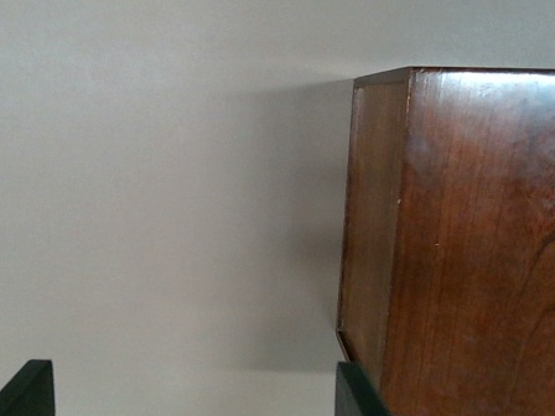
1. How much further along its pointing direction must the tool tip go to reach the level of the box at column 493, row 251?
Approx. 259 mm
2. Does the box at column 493, row 251 lie on the left-hand or right-hand side of the gripper?
Right
